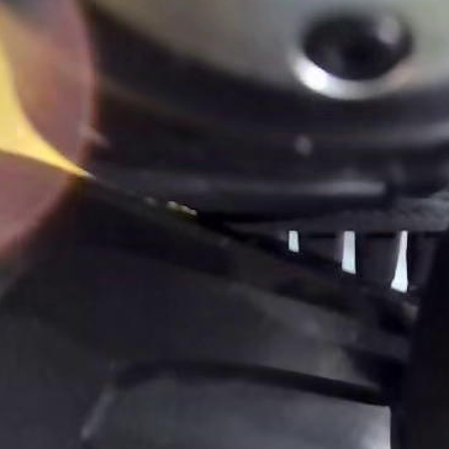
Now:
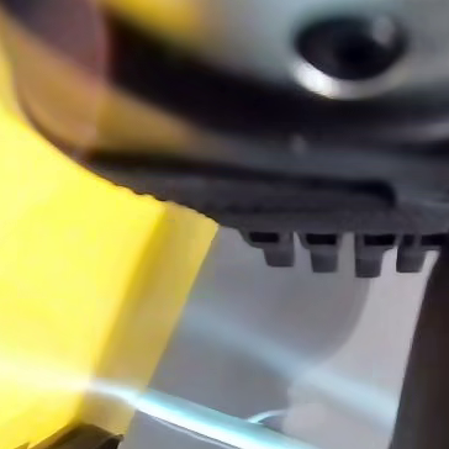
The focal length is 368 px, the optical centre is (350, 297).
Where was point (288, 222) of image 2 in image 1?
on the gripper
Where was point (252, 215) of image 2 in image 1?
on the gripper
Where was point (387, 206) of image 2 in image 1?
on the gripper
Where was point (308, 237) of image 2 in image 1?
on the gripper
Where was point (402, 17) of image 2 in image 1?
moved
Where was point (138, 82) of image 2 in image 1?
on the gripper
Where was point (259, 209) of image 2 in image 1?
on the gripper
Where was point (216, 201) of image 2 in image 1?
on the gripper
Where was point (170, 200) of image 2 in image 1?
on the gripper
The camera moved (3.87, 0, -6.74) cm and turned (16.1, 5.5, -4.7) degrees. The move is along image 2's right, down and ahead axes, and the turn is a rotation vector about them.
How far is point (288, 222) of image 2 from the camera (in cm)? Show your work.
Same point in image 1: it moves with the camera, so can't triangulate
Depth by eye ≈ 7.9 cm
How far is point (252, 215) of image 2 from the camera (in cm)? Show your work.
Same point in image 1: it moves with the camera, so can't triangulate
Depth by eye ≈ 7.3 cm
